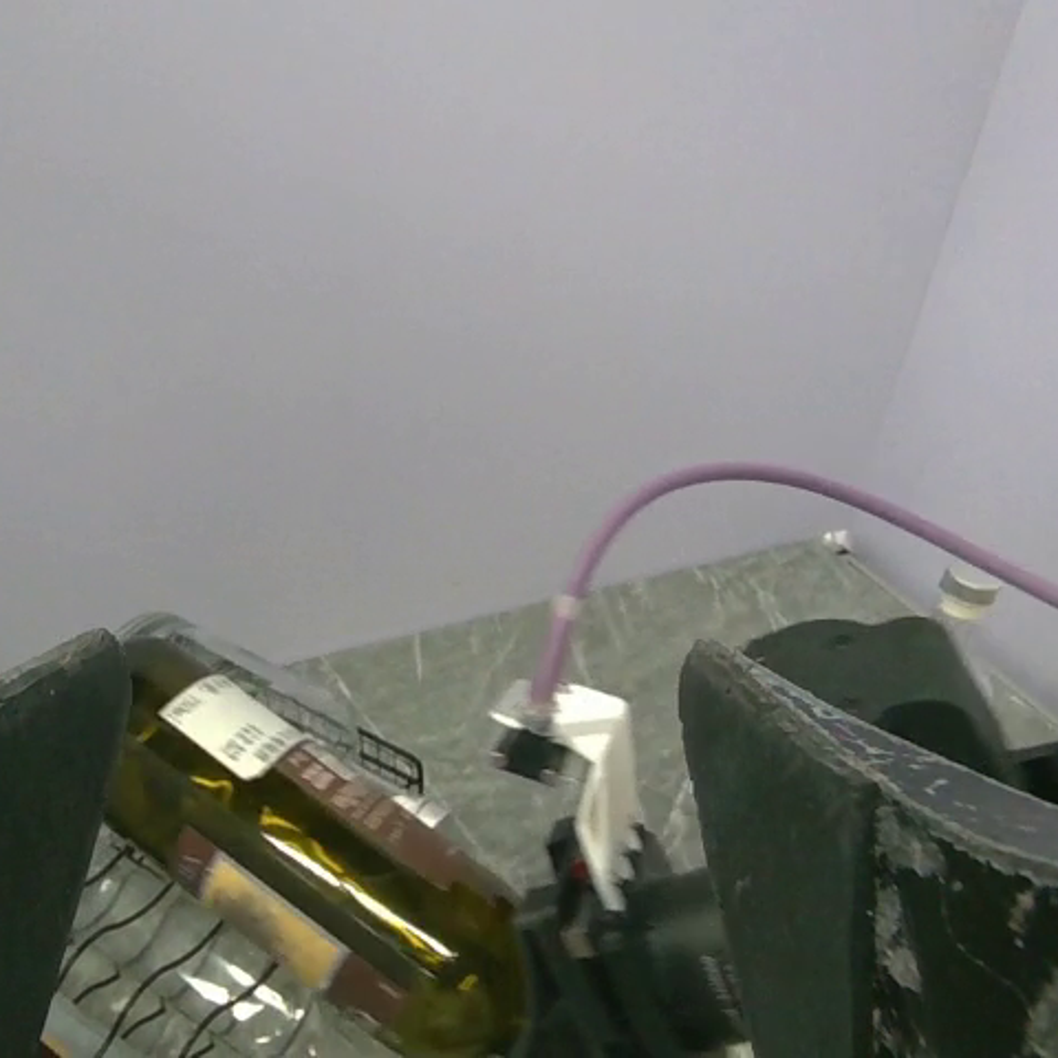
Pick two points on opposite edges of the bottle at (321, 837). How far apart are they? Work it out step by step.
True size ≈ 7.4 cm
Endpoints: (245, 936), (368, 778)
Size in pixels = √((368 - 245)² + (936 - 778)²) = 200 px
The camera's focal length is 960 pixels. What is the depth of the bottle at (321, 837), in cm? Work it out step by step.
Distance = focal length · true size / size in pixels = 960 · 7.4 / 200 = 35.5 cm
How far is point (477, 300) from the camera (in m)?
0.742
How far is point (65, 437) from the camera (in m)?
0.673
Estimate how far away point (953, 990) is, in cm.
7.2
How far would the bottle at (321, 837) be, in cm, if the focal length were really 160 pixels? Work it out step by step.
Distance = focal length · true size / size in pixels = 160 · 7.4 / 200 = 5.9 cm
